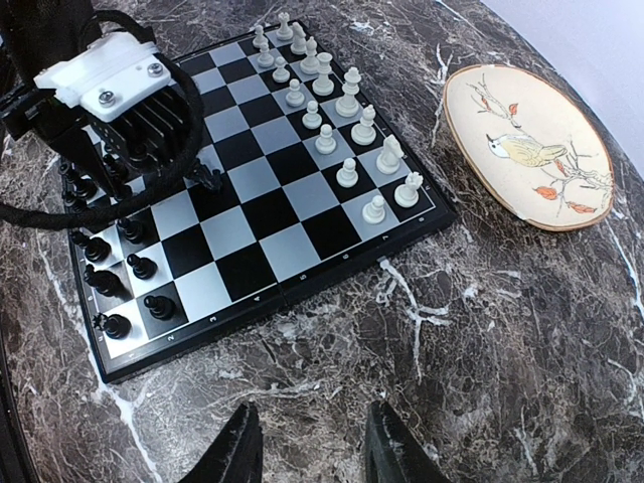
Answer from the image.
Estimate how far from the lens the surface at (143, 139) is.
It's roughly 12.6 centimetres from the lens.
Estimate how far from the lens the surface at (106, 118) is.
It's roughly 11.5 centimetres from the lens.
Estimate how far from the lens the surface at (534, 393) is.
It's roughly 20.8 centimetres from the lens.
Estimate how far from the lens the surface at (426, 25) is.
It's roughly 36.4 centimetres from the lens.
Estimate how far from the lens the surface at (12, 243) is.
It's roughly 24.4 centimetres from the lens.
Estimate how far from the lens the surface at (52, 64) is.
It's roughly 12.9 centimetres from the lens.
